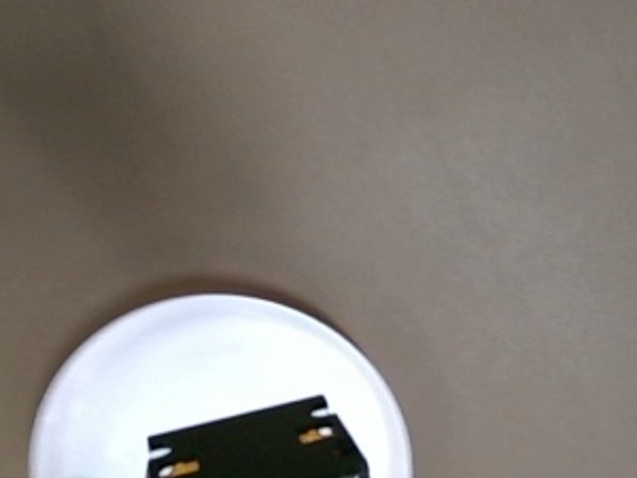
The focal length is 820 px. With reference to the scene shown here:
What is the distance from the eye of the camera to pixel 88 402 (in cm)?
40.6

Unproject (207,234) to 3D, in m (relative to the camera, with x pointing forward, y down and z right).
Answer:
(0.394, -0.002, -0.053)

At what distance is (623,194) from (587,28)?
0.08 metres

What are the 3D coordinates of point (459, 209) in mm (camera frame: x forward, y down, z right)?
(394, -14, 68)

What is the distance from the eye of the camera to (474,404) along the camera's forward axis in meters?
0.41

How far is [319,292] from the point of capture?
0.40m

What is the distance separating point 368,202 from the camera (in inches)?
15.46

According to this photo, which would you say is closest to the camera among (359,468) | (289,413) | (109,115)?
(359,468)

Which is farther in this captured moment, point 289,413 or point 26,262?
point 26,262

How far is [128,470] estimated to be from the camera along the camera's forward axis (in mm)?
413

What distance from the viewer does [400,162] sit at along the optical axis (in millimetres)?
390

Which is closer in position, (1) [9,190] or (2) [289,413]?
(2) [289,413]

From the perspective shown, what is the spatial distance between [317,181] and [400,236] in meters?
0.05

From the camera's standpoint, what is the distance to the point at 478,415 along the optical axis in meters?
0.41

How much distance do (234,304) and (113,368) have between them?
7.1 centimetres

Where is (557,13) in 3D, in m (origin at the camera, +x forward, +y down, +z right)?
(0.379, -0.103, 0.110)

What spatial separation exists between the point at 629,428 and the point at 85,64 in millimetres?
320

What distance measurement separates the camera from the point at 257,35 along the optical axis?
1.246 feet

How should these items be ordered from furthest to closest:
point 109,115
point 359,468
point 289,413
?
point 109,115, point 289,413, point 359,468

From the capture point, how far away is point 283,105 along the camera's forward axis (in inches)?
15.16

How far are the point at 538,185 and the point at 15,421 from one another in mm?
282

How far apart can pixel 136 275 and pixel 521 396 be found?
20.0 cm

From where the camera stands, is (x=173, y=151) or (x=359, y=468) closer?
(x=359, y=468)
